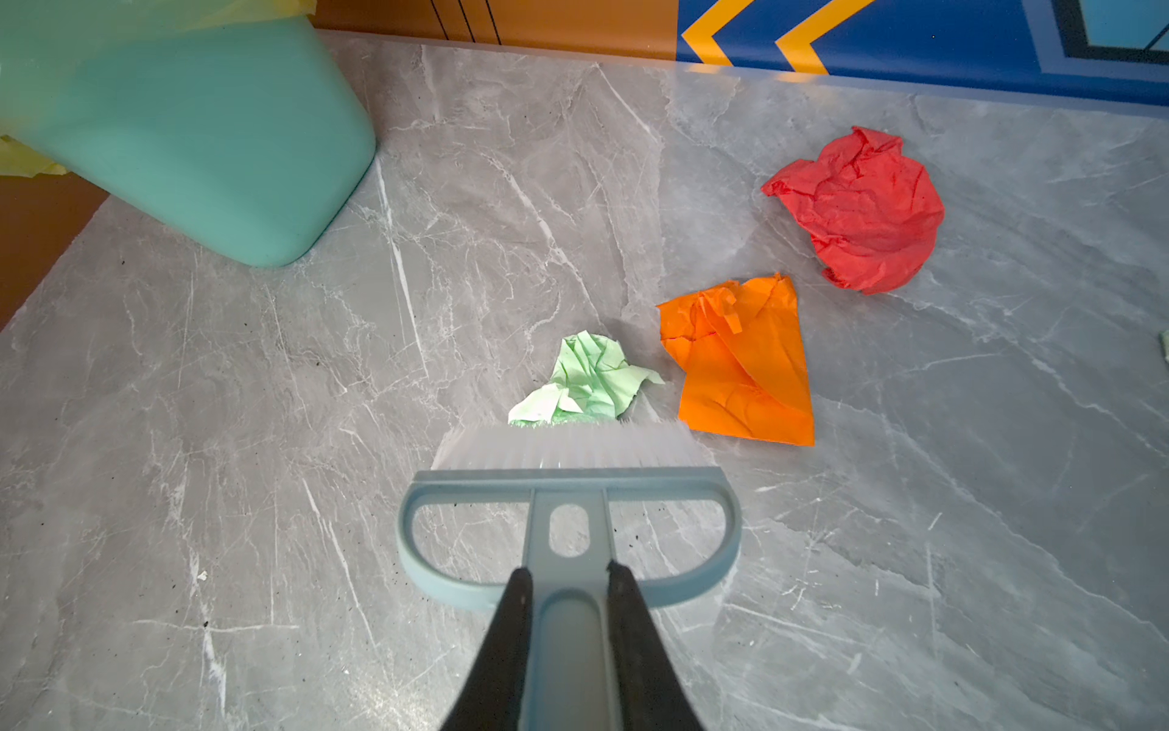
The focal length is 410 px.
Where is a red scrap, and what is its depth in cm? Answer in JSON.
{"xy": [860, 209], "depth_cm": 27.5}
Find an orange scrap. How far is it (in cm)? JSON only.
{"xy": [740, 367], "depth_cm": 26.4}
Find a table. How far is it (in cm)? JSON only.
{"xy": [189, 506], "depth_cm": 31.7}
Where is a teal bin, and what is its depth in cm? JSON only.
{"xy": [209, 145], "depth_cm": 28.3}
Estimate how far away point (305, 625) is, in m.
0.269
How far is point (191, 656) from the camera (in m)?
0.277
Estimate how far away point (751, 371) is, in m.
0.257
